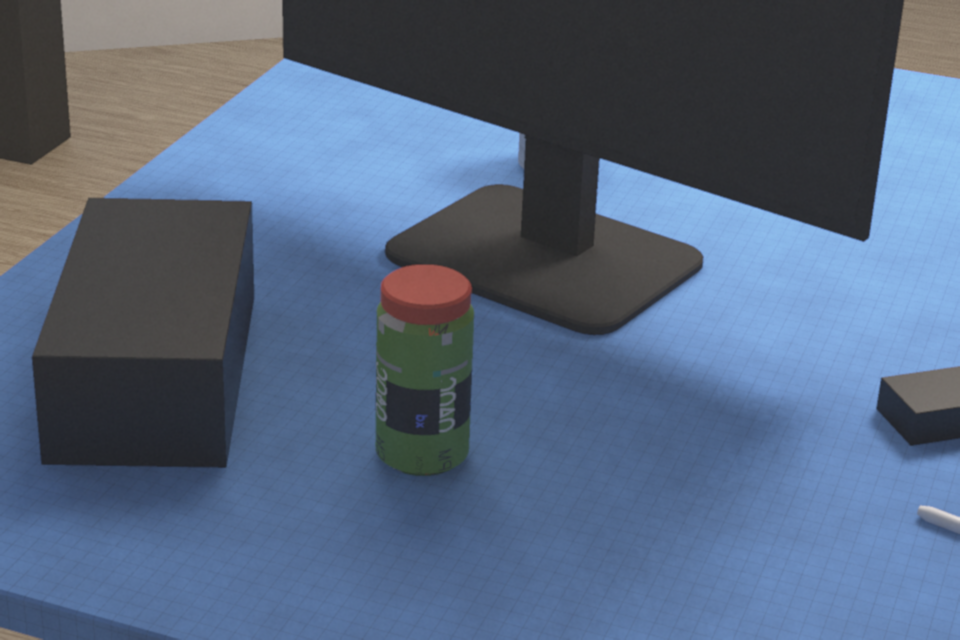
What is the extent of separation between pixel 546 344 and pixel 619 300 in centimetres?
7.9

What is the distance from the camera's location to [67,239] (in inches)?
62.10

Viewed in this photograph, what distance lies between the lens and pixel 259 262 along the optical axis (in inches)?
61.18

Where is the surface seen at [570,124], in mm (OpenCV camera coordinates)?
(70, -151, 1500)

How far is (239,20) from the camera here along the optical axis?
3.963 metres

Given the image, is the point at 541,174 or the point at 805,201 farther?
the point at 541,174

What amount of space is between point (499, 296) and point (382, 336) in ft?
0.860

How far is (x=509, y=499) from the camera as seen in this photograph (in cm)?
127.4

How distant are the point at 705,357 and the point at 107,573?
0.488 metres

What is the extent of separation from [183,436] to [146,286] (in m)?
0.119

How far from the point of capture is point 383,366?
126.3 centimetres

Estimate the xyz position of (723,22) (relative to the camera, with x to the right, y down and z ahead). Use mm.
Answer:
(173, -212, 1384)

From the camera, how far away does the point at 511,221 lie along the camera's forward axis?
1.612m

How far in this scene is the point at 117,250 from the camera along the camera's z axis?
4.532 feet

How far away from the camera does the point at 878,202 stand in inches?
66.62

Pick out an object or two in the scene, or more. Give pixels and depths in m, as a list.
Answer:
- box (147,335): 1.277 m

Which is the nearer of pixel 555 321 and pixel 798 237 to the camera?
pixel 555 321

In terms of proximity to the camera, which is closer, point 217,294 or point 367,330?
point 217,294
